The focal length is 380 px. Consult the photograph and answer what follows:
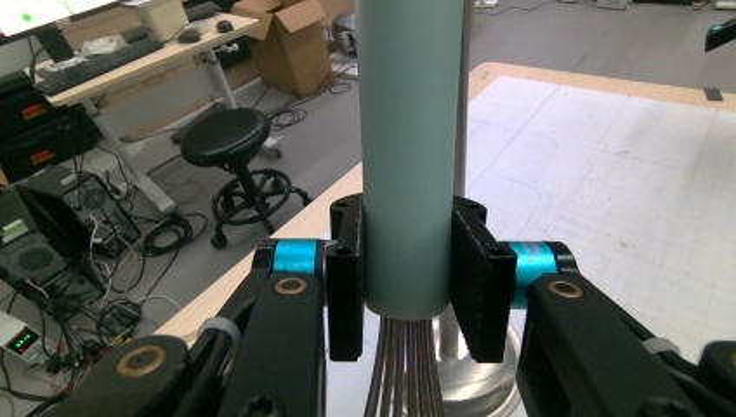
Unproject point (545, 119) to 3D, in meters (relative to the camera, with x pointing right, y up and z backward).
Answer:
(0.323, 0.163, -0.682)

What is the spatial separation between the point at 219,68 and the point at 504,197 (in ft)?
5.683

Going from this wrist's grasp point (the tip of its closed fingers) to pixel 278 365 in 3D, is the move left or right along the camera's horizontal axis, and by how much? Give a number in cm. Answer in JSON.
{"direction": "left", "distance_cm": 2.2}

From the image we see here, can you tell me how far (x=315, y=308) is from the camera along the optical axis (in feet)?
0.209

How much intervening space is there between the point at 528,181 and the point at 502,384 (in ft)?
1.039

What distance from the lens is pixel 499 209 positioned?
1.751 feet

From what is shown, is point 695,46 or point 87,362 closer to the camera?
point 87,362

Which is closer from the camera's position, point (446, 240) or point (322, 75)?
point (446, 240)

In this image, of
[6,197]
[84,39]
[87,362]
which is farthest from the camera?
[84,39]

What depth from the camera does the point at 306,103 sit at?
2.309 m

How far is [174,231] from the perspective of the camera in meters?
1.602

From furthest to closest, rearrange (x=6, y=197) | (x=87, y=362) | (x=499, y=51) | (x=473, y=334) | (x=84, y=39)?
(x=499, y=51)
(x=84, y=39)
(x=6, y=197)
(x=87, y=362)
(x=473, y=334)

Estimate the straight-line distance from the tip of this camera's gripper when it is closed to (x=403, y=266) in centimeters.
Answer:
2.2

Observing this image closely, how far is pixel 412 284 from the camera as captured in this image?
0.306 feet

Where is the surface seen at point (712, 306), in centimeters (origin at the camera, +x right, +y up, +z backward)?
(35.4, -10.1, -38.5)

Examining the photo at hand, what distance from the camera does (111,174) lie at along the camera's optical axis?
1995 mm

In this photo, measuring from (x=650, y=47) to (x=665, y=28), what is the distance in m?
0.310

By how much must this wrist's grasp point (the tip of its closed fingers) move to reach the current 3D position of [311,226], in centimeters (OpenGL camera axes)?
(-9.6, -2.0, -46.0)

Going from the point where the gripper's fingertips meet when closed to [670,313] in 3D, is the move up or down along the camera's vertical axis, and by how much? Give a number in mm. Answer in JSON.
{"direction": "down", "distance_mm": 101}

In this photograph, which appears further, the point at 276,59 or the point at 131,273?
the point at 276,59

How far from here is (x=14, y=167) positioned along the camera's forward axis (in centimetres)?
212.9

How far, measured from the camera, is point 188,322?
0.484m

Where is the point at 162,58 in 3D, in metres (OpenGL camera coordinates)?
(-0.746, 0.544, -1.354)

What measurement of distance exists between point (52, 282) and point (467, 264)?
1612 millimetres

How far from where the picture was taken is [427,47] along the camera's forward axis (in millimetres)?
80

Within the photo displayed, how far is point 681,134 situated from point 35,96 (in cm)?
283.4

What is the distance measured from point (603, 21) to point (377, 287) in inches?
120.20
